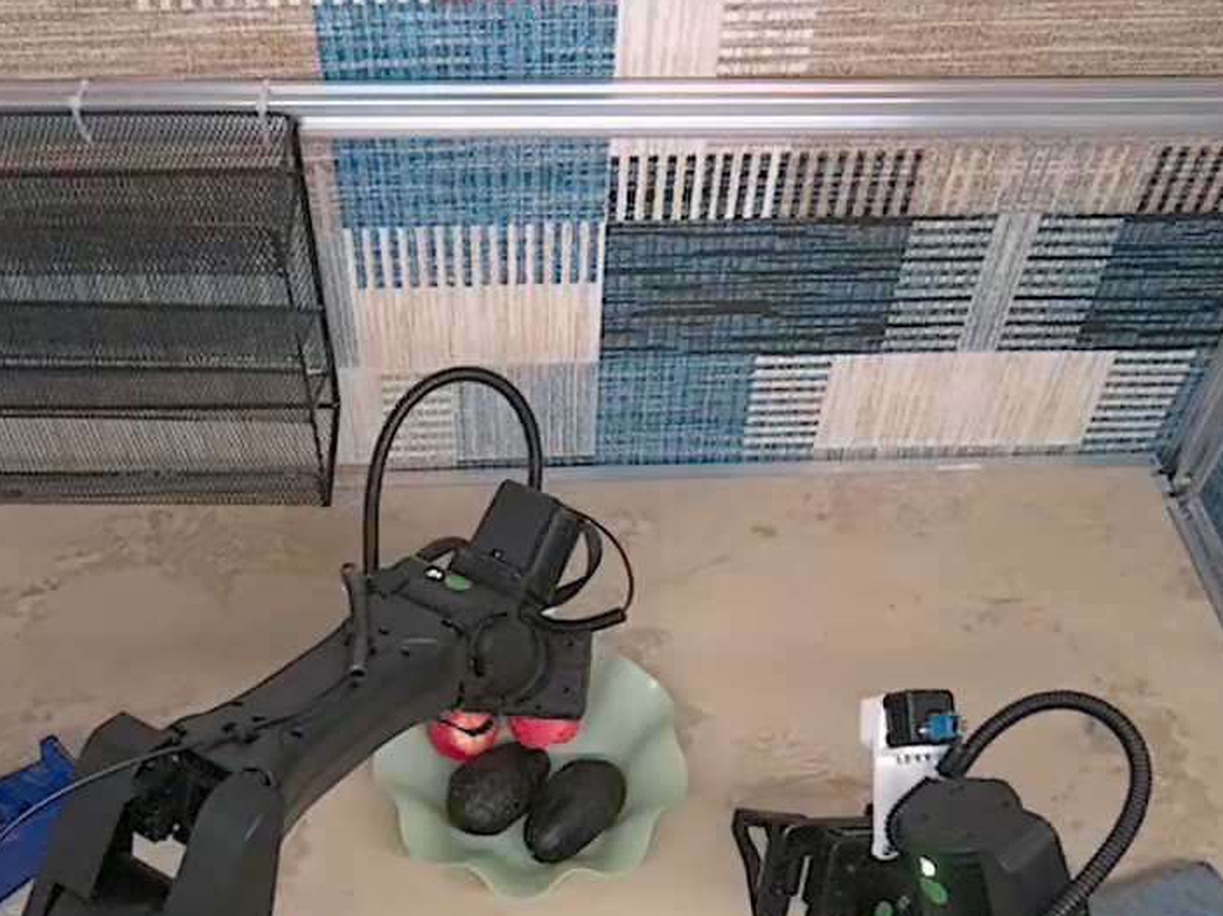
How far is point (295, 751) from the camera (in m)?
0.594
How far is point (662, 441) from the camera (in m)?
1.254
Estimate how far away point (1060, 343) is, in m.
1.185
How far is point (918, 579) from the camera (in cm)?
116.3
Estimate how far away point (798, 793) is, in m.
1.022
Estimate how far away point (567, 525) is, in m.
0.809
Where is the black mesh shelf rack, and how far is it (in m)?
(70, 305), 1.132 m
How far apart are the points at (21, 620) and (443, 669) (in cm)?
58.1
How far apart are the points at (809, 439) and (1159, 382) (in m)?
0.316
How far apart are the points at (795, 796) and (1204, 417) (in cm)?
55.8
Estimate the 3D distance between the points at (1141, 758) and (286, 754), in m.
0.408
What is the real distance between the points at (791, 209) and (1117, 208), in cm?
26.3
